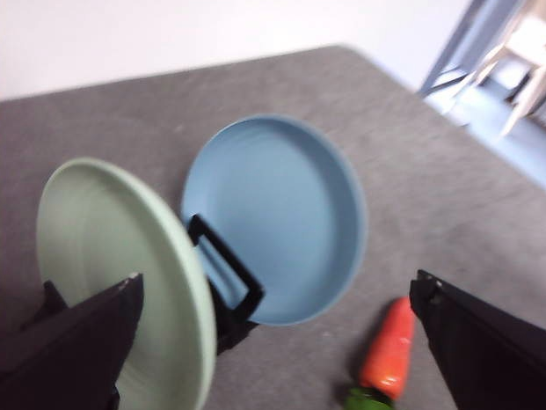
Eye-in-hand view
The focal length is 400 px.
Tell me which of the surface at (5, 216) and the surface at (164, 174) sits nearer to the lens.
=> the surface at (5, 216)
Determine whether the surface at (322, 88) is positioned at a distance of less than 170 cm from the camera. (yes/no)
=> yes
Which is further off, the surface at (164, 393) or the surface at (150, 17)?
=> the surface at (150, 17)
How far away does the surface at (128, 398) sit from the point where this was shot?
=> 5.3 cm
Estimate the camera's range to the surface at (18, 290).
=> 38.8 cm
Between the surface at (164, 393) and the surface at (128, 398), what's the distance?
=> 0.5 cm
